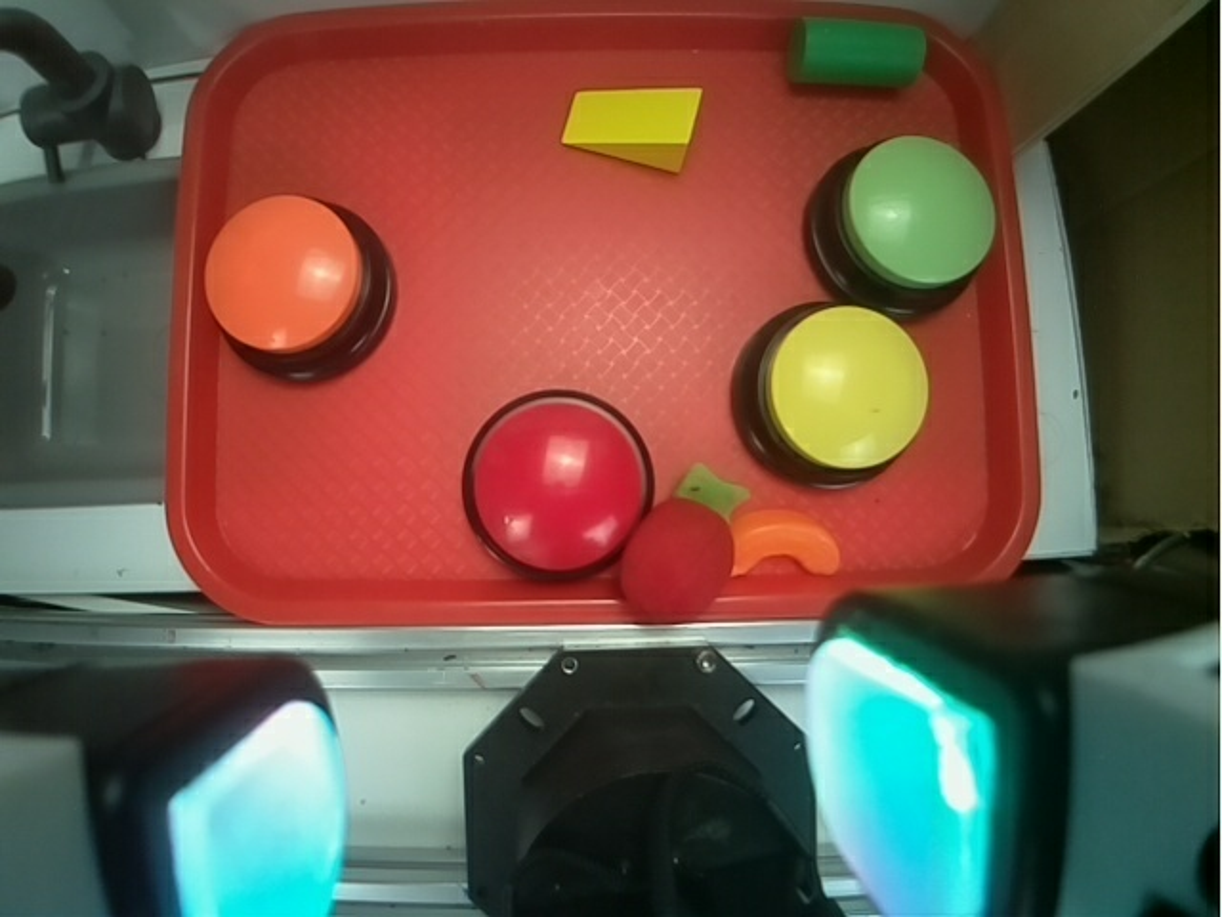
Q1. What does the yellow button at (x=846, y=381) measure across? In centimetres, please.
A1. Roughly 7.1 centimetres

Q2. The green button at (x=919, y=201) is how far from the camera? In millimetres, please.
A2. Roughly 273 millimetres

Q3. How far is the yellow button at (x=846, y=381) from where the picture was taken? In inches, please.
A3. Roughly 10.6 inches

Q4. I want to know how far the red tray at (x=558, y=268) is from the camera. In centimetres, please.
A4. Roughly 31.0 centimetres

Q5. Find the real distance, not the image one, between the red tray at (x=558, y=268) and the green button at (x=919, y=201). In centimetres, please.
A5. Roughly 16.8 centimetres

